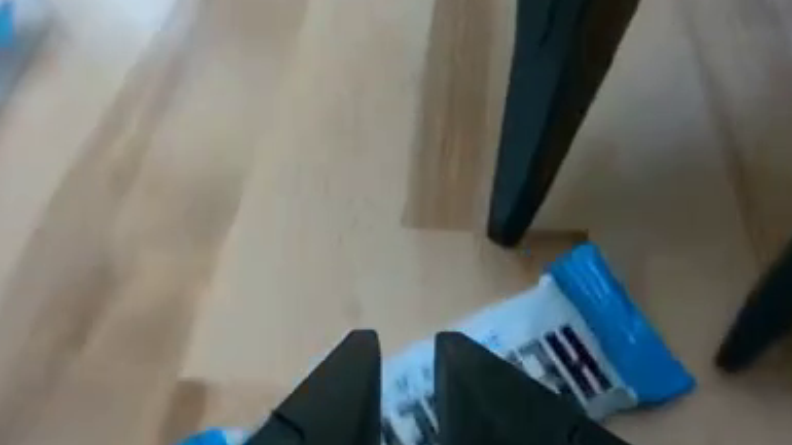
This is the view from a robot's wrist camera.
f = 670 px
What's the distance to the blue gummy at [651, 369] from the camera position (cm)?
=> 12.0 centimeters
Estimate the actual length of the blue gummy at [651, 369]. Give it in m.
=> 0.032 meters
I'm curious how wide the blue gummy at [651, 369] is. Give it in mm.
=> 10 millimeters
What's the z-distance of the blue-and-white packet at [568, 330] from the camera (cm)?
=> 12.4 centimeters
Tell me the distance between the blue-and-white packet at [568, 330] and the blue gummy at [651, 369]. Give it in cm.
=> 1.6 centimeters
